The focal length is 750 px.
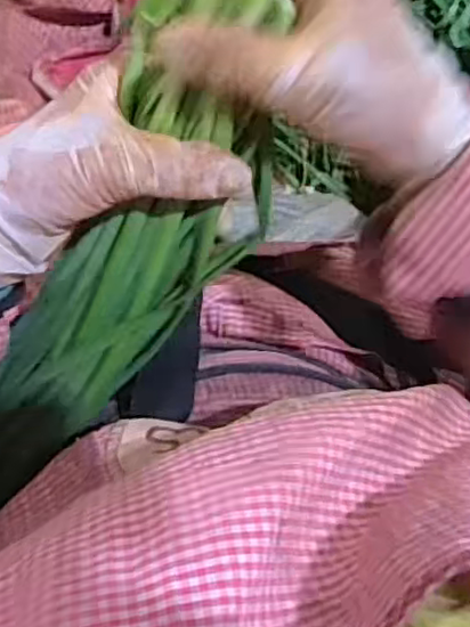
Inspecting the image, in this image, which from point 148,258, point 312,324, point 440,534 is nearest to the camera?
point 440,534

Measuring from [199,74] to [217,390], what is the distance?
17.7 centimetres

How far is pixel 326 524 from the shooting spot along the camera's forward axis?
0.269m

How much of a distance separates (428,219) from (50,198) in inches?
5.57

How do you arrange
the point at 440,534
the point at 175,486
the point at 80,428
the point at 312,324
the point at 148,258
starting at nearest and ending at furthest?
the point at 440,534 < the point at 175,486 < the point at 148,258 < the point at 80,428 < the point at 312,324

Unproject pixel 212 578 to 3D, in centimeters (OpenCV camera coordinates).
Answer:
(-0.7, 7.5, 22.2)

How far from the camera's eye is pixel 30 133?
0.281m

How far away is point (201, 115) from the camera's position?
278 mm

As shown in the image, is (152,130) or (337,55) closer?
(337,55)

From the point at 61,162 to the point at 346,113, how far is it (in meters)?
0.106

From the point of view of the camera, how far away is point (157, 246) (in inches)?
12.49

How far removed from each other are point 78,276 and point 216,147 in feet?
0.306

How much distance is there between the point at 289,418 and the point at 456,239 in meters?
0.091

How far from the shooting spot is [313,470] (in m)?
0.261

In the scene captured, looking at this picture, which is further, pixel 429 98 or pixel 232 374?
pixel 232 374

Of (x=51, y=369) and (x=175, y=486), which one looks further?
(x=51, y=369)

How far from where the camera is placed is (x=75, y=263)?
330 mm

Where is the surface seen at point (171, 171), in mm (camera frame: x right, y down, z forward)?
(-24, -53, 276)

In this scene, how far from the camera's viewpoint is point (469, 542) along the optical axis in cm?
21.7

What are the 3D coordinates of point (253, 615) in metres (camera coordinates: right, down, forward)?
(0.005, 0.087, 0.226)

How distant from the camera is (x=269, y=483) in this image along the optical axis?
0.817 ft

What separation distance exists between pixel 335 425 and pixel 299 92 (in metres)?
0.120

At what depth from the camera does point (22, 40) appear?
0.617 meters
